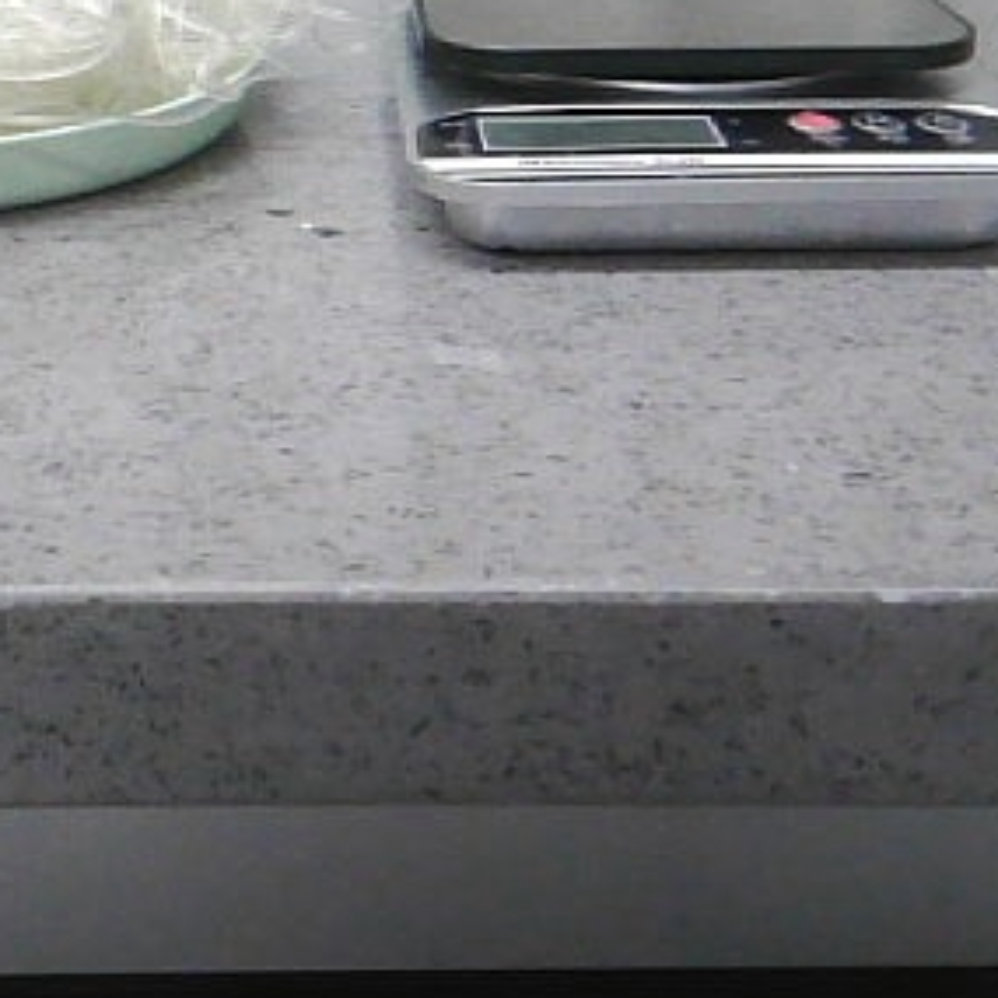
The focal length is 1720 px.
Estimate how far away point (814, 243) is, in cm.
37.4
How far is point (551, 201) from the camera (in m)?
0.362
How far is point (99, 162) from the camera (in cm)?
40.5
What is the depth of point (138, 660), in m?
0.261
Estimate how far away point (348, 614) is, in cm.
26.0
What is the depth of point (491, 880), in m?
0.301
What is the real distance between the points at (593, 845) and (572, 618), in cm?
6.1
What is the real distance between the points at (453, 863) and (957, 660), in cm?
9.3
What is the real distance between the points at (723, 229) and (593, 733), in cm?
14.1
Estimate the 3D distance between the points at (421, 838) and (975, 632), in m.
0.099
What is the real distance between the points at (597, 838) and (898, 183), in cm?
15.4
